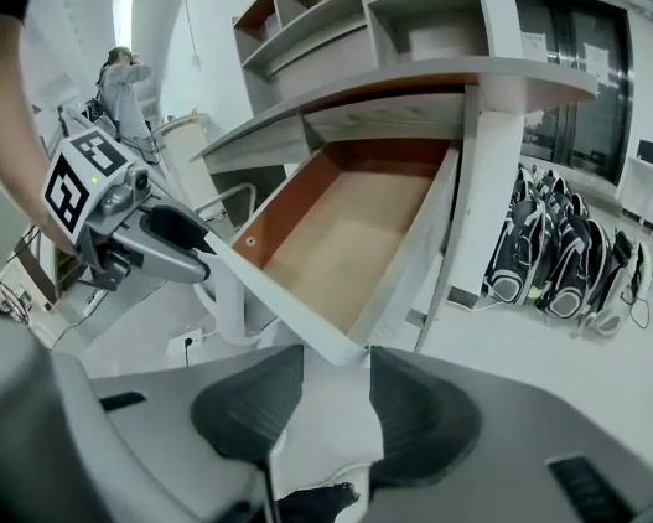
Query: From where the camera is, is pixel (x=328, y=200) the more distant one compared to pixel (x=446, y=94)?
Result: Yes.
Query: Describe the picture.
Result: A wide-angle view from a gripper shows an empty open drawer under a desk, with another hand-held gripper at its left, a person in the background and bags on the floor at right.
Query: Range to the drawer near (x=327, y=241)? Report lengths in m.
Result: 0.229 meters.
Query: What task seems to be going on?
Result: Someone seems to be opening or closing a desk drawer with a hand-held gripper.
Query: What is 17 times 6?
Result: It's 102.
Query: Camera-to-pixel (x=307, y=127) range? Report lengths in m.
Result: 0.230 meters.
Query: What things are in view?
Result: An open drawer, a desk with shelves, black and white bags, a glass door, a person, and gripper devices with black and white markers.
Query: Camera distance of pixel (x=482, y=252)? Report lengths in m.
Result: 0.494 meters.
